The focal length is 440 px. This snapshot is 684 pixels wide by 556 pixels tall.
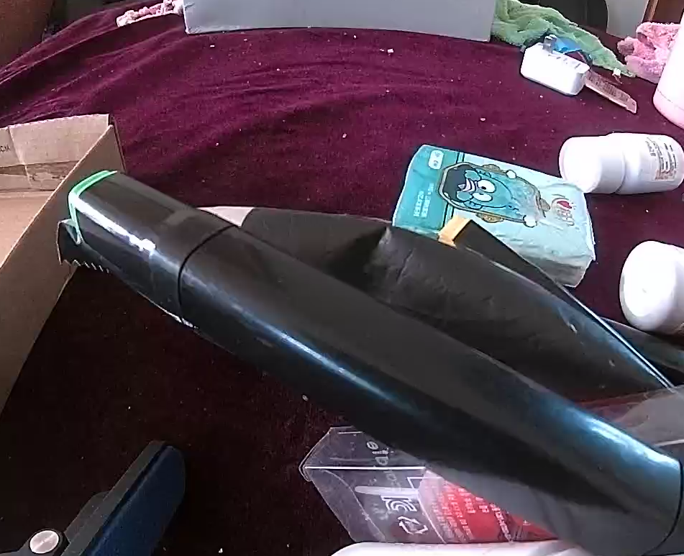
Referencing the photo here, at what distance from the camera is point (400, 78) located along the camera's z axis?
0.911 ft

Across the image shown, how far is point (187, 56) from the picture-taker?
304mm

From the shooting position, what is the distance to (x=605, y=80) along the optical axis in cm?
31.0

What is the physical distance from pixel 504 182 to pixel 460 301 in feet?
0.361

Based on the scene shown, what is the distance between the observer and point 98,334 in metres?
0.134

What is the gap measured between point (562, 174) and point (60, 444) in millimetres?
241

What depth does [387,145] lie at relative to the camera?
0.213 metres

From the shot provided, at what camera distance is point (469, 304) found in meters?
0.074

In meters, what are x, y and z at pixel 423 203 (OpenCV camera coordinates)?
(0.029, -0.027, 0.154)

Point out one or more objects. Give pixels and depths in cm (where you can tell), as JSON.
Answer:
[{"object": "black green-capped marker", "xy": [367, 367], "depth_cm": 5.4}, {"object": "clear plastic case", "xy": [389, 483]}]

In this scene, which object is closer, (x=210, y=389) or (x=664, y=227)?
(x=210, y=389)

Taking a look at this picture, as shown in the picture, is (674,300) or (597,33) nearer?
(674,300)

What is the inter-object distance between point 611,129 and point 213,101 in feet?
0.865

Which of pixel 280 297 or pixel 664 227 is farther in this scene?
pixel 664 227

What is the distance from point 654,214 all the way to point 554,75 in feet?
0.489

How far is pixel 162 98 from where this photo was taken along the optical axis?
0.837 feet

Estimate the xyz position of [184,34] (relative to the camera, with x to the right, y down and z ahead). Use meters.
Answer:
(-0.148, -0.229, 0.348)

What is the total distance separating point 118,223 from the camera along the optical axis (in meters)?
0.067
